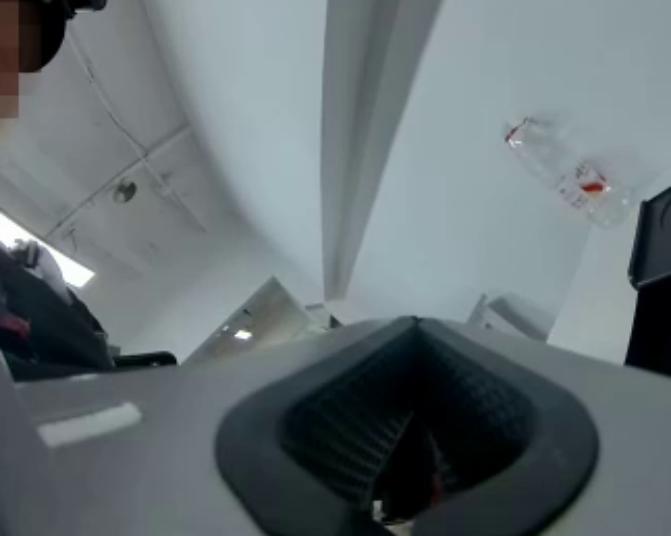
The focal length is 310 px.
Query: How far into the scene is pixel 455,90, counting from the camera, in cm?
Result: 56.1 cm, roughly.
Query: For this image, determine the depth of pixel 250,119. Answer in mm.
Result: 1140 mm or so.
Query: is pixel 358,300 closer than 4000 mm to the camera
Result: Yes
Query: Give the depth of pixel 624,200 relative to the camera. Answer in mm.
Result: Somewhere near 439 mm.
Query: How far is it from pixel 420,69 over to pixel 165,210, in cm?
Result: I get 264.4 cm.
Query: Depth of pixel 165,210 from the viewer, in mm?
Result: It's about 2651 mm away.
